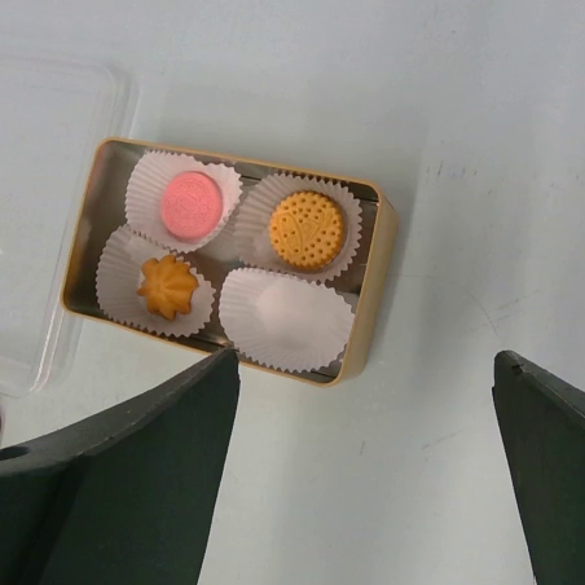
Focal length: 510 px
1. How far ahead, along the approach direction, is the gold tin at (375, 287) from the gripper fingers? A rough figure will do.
~115 mm
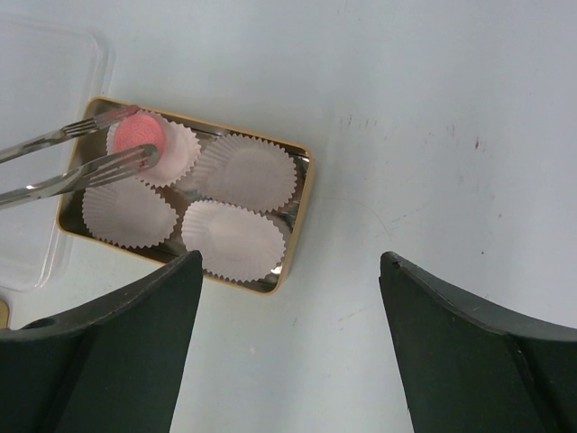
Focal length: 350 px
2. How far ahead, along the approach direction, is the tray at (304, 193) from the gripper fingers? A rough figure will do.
~107 mm
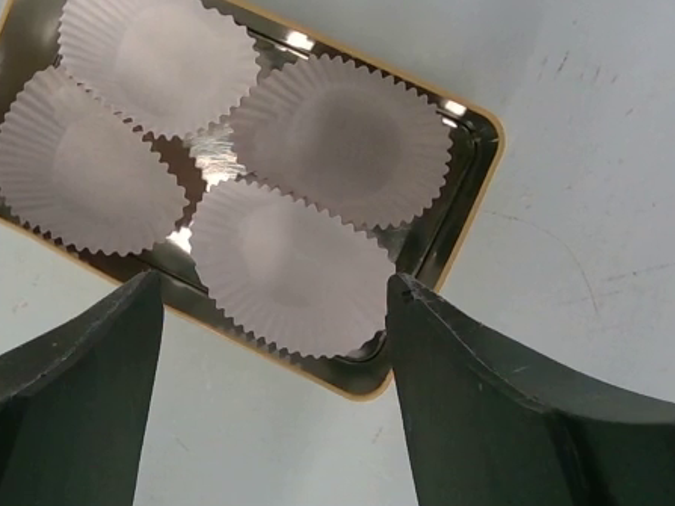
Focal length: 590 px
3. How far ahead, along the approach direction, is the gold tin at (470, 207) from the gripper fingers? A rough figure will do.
~61 mm
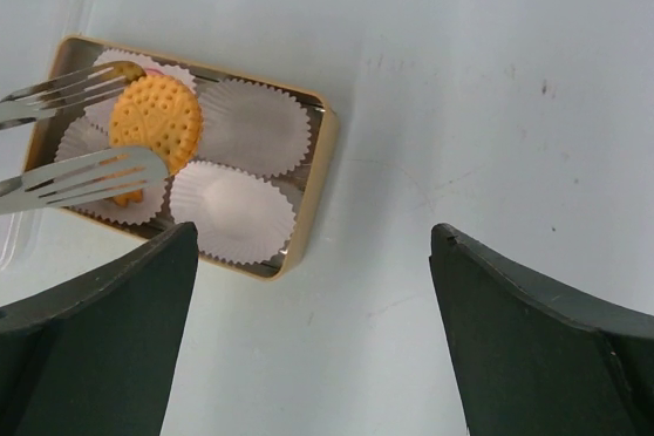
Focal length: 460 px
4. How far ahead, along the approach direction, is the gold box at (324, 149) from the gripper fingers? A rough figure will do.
~117 mm
